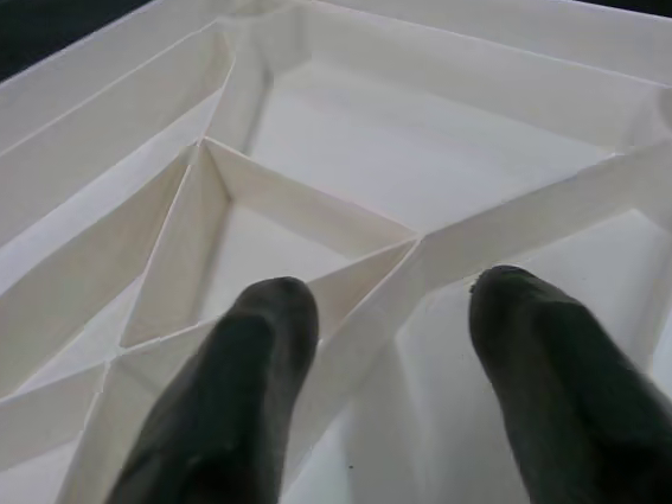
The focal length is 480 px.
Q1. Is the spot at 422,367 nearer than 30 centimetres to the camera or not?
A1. Yes.

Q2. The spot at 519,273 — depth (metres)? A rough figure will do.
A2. Approx. 0.09 metres.

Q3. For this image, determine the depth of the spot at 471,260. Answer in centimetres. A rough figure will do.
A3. Approx. 14 centimetres.

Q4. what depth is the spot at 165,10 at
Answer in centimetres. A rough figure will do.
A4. Approx. 21 centimetres.

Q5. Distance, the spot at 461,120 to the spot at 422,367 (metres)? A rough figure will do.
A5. Approx. 0.11 metres.

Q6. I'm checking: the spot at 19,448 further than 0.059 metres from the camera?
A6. Yes.

